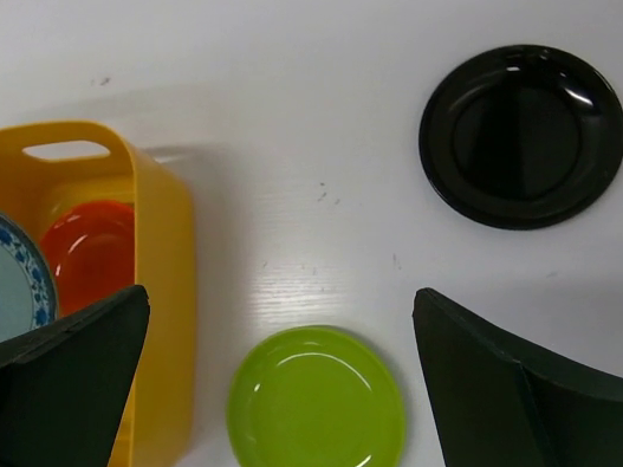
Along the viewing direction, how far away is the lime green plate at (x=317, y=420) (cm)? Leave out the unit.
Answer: 38.7
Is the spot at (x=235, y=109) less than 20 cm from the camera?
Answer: No
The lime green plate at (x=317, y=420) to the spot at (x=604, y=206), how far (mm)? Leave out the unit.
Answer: 285
